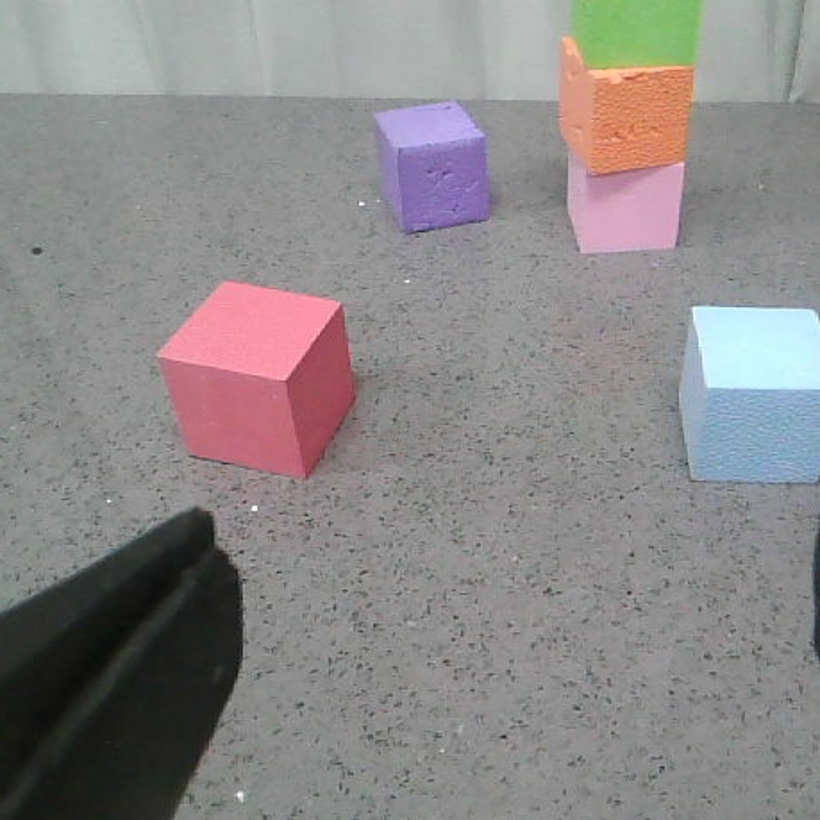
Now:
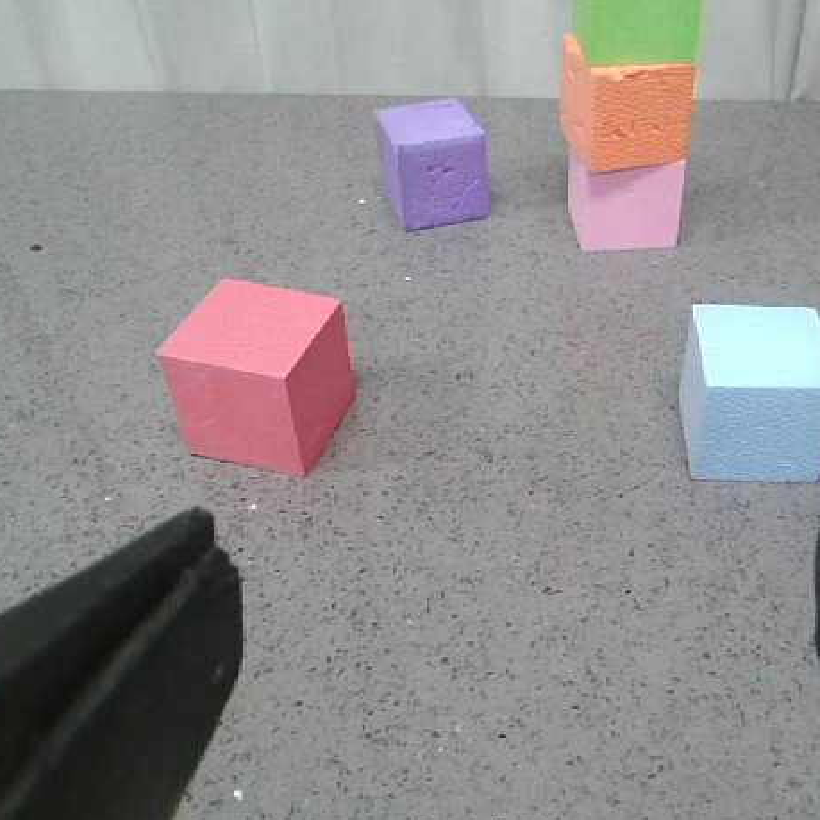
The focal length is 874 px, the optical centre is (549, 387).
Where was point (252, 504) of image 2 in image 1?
[253, 506]
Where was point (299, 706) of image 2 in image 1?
[300, 707]
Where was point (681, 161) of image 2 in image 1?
[680, 163]
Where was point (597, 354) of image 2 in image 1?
[597, 356]
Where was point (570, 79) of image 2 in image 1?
[569, 82]
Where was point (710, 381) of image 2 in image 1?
[710, 383]
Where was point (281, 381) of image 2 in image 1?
[282, 383]
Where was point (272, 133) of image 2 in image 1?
[272, 135]
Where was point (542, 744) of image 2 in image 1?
[543, 745]
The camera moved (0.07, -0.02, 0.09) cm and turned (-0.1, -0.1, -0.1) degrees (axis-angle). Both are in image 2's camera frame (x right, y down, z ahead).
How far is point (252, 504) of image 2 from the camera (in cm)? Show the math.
Match in image 1: (253, 506)
Lens distortion: small
Corrected for the turn = (253, 506) rotated by (0.1, 0.1, 0.1) degrees = (255, 504)
Shift in x = 255 - 252 = 3 px, too small to triangulate
Estimated depth ≈ 39.4 cm
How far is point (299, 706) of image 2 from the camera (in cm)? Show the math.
Match in image 1: (300, 707)
Lens distortion: small
Corrected for the turn = (300, 707) rotated by (0.1, 0.1, 0.1) degrees = (301, 705)
Shift in x = 301 - 299 = 2 px, too small to triangulate
Estimated depth ≈ 32.1 cm
